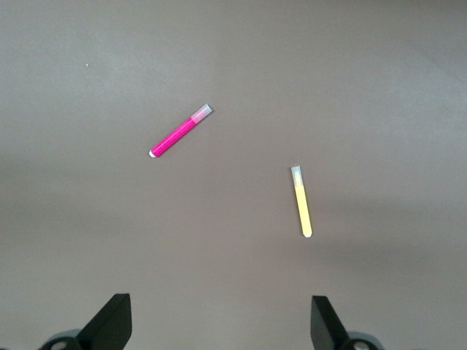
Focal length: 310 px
The gap between the jaw tips and the yellow pen at x=296, y=169 is about 0.405 metres.
The gap between the jaw tips and the magenta pen at x=175, y=135 is about 0.410 metres.
